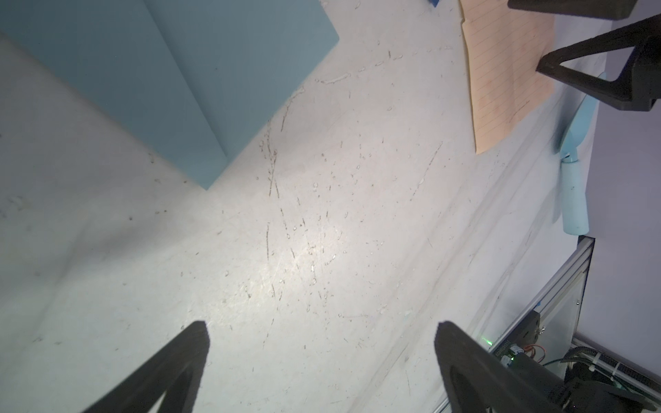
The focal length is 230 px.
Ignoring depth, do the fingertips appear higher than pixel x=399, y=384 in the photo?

yes

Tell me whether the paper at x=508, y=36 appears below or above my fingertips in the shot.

above

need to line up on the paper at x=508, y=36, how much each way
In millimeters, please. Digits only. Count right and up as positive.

[+165, +120]

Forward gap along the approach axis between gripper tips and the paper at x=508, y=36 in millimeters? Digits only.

187

